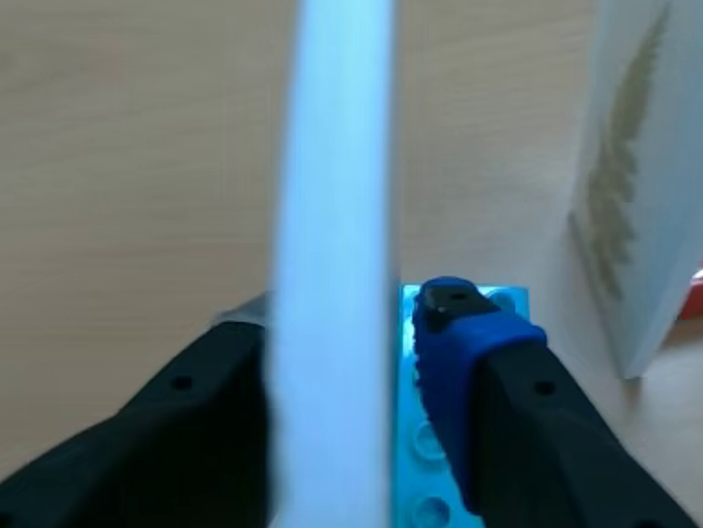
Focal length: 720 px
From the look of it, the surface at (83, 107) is 28.5 cm from the camera.
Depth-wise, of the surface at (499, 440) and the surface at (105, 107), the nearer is the surface at (499, 440).
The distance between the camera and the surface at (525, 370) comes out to 9.3 cm.
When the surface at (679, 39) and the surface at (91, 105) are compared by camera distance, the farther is the surface at (91, 105).
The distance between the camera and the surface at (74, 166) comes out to 27.2 cm.
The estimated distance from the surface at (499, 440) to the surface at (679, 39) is 6.8 cm.
